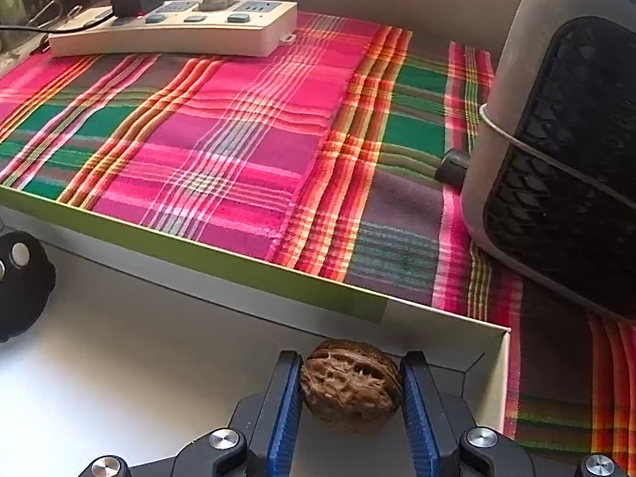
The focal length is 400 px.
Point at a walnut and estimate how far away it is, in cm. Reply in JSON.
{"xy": [351, 388], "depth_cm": 10.1}
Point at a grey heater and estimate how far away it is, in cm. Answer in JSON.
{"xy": [635, 137], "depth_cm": 9.4}
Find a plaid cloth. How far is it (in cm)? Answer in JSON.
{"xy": [302, 157], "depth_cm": 19.7}
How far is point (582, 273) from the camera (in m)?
0.135
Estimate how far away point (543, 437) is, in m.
0.122
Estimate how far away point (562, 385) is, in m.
0.135
